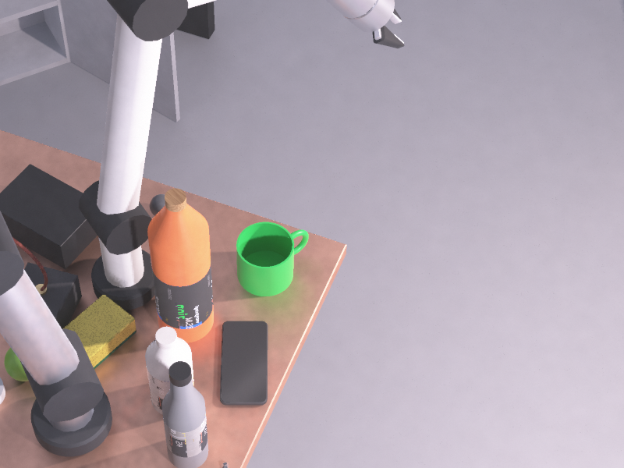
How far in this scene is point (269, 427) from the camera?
2.798 m

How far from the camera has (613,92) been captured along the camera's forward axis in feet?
11.262

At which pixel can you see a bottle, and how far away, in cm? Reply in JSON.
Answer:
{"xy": [182, 267], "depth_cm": 185.3}

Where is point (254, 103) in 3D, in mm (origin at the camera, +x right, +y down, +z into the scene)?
(-150, -342, 3370)

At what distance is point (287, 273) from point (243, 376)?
18.6 cm

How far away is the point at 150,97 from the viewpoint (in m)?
1.743

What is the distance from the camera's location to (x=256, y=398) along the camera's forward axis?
1.948 meters

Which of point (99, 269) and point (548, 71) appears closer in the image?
point (99, 269)

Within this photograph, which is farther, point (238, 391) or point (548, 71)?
point (548, 71)

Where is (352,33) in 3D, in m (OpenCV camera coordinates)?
(0.112, -0.551, 3.538)

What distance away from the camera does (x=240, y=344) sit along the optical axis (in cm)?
200.6

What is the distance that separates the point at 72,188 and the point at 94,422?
1.387 ft

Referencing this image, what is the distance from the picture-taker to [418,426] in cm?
281.2

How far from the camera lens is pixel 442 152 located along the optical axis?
3.288 m

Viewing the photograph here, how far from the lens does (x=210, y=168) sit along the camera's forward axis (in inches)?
127.29

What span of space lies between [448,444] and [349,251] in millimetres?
551

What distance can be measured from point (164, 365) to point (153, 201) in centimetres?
39.1

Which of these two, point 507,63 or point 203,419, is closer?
point 203,419
